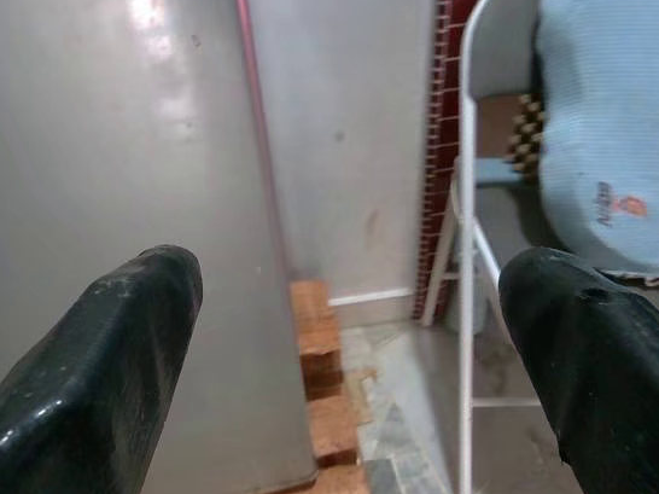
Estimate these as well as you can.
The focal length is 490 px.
**Could you check if pixel x=170, y=274 is closer to the camera than 6 centimeters?**
no

**If you stretched a string from pixel x=170, y=274 straight to pixel x=648, y=218, how long would it be?**
Close to 69.0 centimeters.

**Camera distance of pixel x=330, y=227?**
The camera is 97.1 centimeters from pixel x=330, y=227.

**Which of the two, pixel x=303, y=128 or pixel x=648, y=218, is further from the camera?**
Pixel x=303, y=128, I'd say.

**how far between pixel x=438, y=249 and pixel x=279, y=300**
I get 55.2 centimeters.

